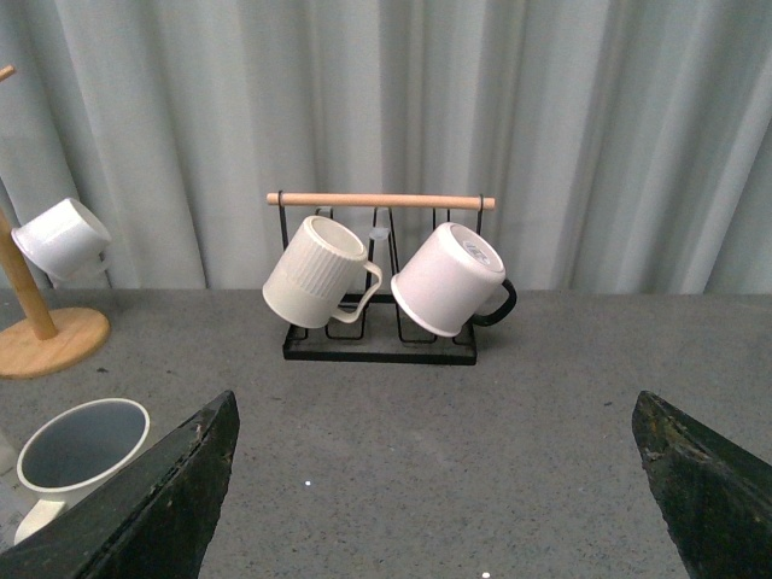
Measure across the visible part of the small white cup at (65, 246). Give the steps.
Actual span ~ 8.1 cm
Edge pixels: (46, 211), (83, 276)
Span in the image = sqrt((83 - 46)**2 + (276 - 211)**2) = 75 px
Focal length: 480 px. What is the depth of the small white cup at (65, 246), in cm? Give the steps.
Depth = focal length * actual span / span in the image = 480 * 8.1 / 75 = 51.8 cm
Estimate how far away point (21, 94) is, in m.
0.559
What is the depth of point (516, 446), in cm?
45.2
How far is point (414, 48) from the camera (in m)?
0.576
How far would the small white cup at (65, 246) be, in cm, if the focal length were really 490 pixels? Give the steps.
Depth = focal length * actual span / span in the image = 490 * 8.1 / 75 = 52.9 cm
